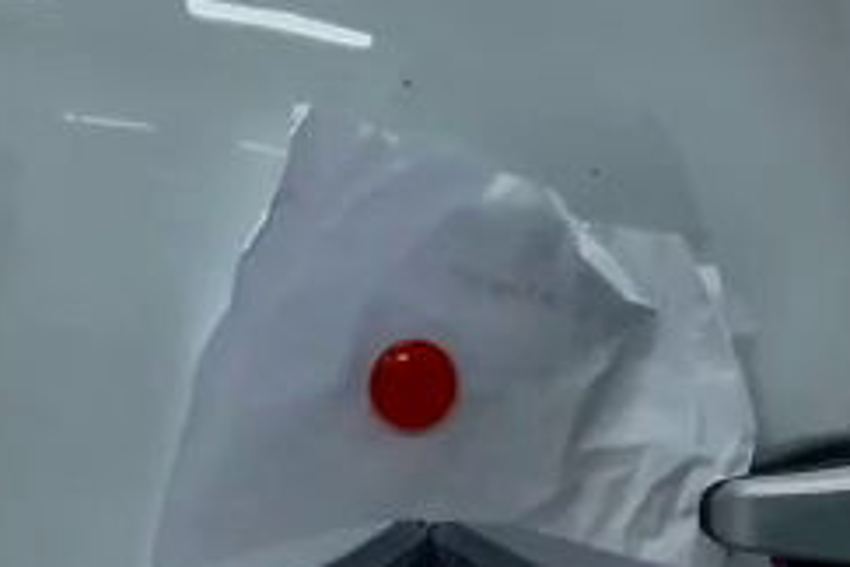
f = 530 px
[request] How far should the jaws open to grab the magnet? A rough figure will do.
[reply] 3 centimetres.
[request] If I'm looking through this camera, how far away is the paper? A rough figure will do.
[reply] 19 centimetres.
